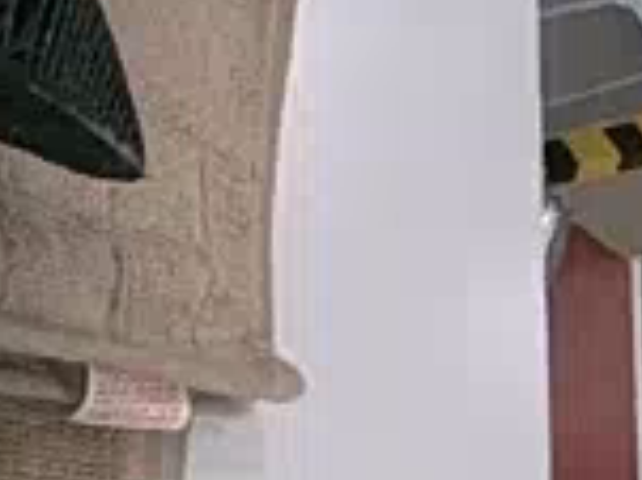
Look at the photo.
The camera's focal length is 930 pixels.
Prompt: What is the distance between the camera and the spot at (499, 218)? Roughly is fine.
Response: 40 cm

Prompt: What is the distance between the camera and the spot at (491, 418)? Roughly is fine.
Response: 37 cm

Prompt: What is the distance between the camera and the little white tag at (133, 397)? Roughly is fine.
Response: 21 cm

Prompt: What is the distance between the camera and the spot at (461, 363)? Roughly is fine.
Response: 36 cm

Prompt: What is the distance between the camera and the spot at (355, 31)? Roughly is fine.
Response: 34 cm

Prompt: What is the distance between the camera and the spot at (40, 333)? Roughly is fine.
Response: 20 cm

